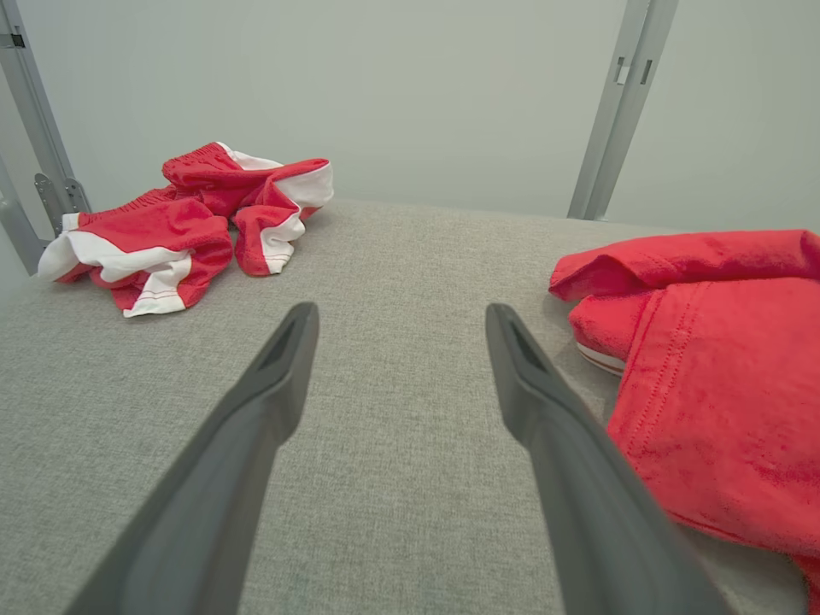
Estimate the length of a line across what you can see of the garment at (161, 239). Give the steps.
True size ≈ 21.9 cm
Opposite edges: (54, 281), (331, 174)
Size in pixels = √((331 − 54)² + (281 − 174)²) = 297 px
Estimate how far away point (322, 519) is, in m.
0.17
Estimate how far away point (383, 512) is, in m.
0.18
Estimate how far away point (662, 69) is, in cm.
60.0
